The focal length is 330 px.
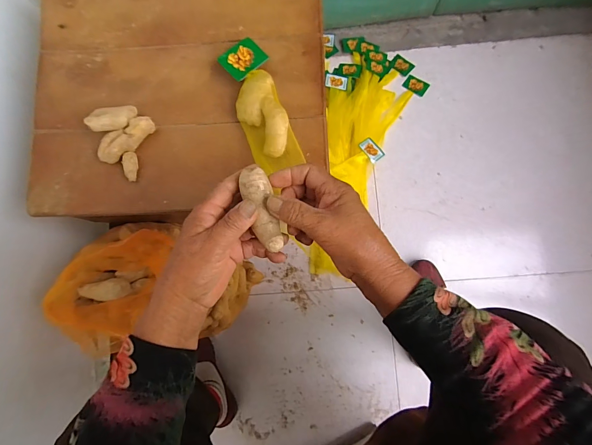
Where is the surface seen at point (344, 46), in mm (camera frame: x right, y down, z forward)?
(129, -465, 865)

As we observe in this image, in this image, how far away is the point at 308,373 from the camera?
76.8 centimetres

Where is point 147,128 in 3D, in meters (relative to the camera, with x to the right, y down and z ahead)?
(-0.192, -0.122, 0.424)

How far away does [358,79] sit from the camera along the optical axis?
838 millimetres

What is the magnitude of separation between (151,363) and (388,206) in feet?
2.220

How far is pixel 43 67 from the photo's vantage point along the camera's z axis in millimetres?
455

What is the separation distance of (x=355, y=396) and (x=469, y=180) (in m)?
0.589

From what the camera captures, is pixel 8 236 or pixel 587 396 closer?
pixel 587 396

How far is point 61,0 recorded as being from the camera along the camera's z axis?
46.7 centimetres

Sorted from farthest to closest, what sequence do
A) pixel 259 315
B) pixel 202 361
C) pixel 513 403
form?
pixel 259 315, pixel 202 361, pixel 513 403

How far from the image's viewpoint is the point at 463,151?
0.834m

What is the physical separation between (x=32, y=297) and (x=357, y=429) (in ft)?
2.265

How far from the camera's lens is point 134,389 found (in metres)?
0.262

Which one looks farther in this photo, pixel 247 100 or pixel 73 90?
pixel 73 90

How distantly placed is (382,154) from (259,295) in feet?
1.492

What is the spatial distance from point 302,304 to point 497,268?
0.477m

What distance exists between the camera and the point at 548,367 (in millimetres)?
255

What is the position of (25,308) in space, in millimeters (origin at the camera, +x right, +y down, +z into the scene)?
(-410, 130, 495)

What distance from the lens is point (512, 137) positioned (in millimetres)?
838

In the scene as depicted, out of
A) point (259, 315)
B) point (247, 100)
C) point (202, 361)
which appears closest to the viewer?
point (247, 100)

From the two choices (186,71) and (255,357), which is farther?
(255,357)

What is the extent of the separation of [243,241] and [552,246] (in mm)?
817

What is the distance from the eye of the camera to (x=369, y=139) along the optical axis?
80.1 centimetres
